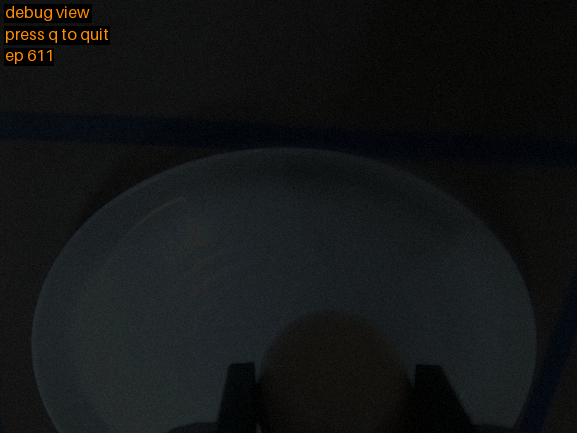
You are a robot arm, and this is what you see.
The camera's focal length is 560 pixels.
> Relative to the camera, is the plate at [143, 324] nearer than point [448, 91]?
no
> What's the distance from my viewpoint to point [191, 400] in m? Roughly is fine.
0.23
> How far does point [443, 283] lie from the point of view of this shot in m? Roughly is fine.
0.20
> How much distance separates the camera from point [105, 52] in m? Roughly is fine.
0.17
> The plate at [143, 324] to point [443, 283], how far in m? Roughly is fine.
0.11
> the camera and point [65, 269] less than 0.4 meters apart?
yes
